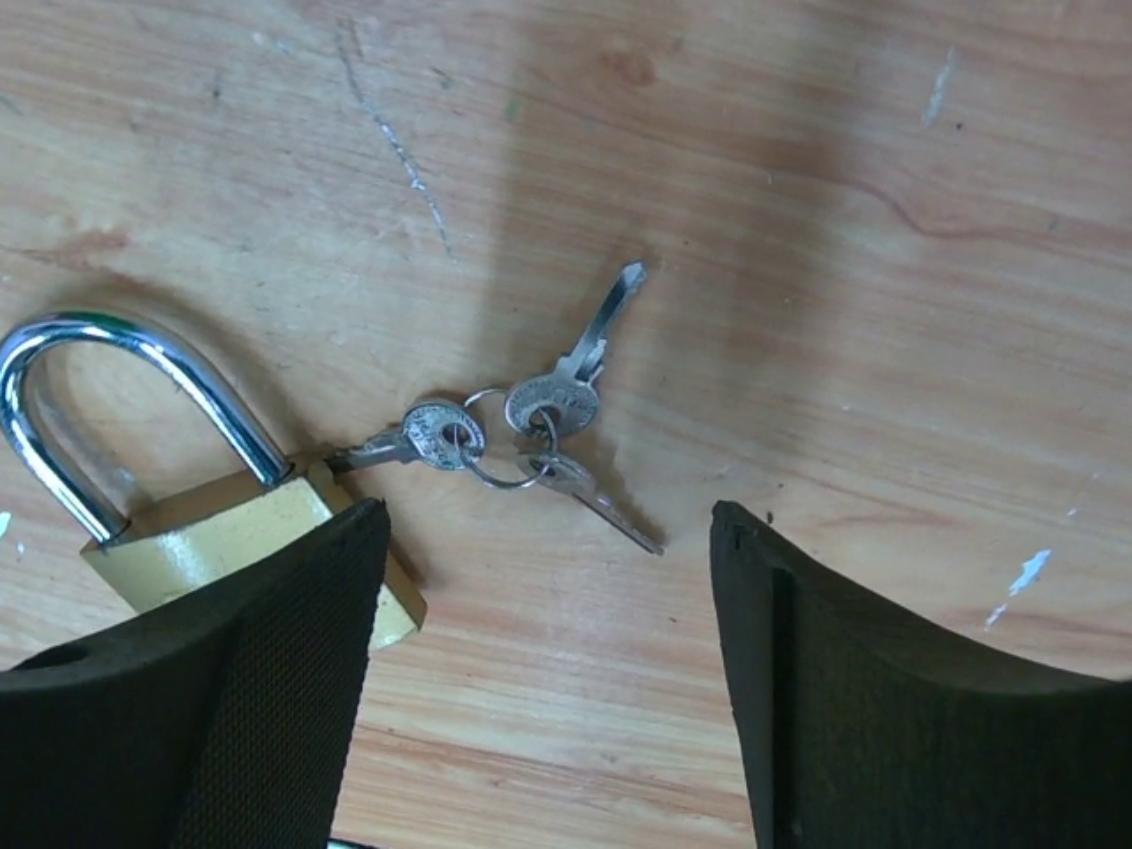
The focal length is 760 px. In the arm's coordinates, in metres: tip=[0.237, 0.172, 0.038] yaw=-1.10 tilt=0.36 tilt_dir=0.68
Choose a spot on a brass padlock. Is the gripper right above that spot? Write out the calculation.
Brass padlock: at (220, 526)
Going straight down, the gripper lands at: (558, 475)
Offset right in the picture ≈ -0.073 m
Offset up in the picture ≈ -0.011 m
Picture right, in the arm's axes = (cos(yaw), sin(yaw)) = (cos(-1.10), sin(-1.10)) = (0.454, -0.891)
Picture up, in the arm's axes = (-sin(yaw), cos(yaw)) = (0.891, 0.454)
Move = offset right × picture right + offset up × picture up = -0.073 × (0.454, -0.891) + (-0.011) × (0.891, 0.454) = (-0.043, 0.060) m
Goal = tip + move = (0.237, 0.172) + (-0.043, 0.060) = (0.194, 0.232) m
Length of the move = √((-0.043)² + 0.060²) = 0.074 m
Lined up (within 0.02 m)? 0.074 ≥ 0.02, so no
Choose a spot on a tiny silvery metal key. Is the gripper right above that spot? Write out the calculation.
Tiny silvery metal key: at (439, 432)
Going straight down, the gripper lands at: (558, 475)
Offset right in the picture ≈ -0.027 m
Offset up in the picture ≈ 0.007 m
Picture right, in the arm's axes = (cos(yaw), sin(yaw)) = (cos(-1.10), sin(-1.10)) = (0.454, -0.891)
Picture up, in the arm's axes = (-sin(yaw), cos(yaw)) = (0.891, 0.454)
Move = offset right × picture right + offset up × picture up = -0.027 × (0.454, -0.891) + 0.007 × (0.891, 0.454) = (-0.006, 0.027) m
Goal = tip + move = (0.237, 0.172) + (-0.006, 0.027) = (0.231, 0.199) m
Length of the move = √((-0.006)² + 0.027²) = 0.028 m
Lined up (within 0.02 m)? 0.028 ≥ 0.02, so no
